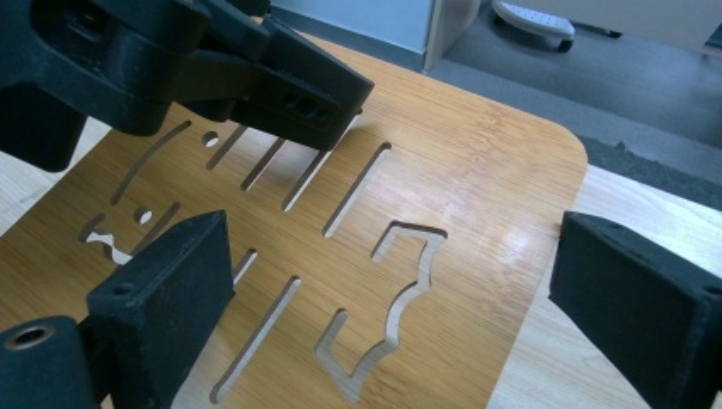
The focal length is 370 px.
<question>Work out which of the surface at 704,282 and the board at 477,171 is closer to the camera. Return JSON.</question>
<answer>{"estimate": "surface at 704,282"}</answer>
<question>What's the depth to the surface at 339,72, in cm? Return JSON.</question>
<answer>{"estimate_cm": 9.4}</answer>
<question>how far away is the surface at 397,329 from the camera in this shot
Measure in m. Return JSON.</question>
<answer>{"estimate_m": 0.081}</answer>
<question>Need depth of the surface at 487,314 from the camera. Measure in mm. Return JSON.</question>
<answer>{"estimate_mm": 80}</answer>
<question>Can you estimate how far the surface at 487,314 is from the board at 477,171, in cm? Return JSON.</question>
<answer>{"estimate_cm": 3.6}</answer>
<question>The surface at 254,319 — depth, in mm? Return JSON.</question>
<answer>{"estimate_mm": 86}</answer>
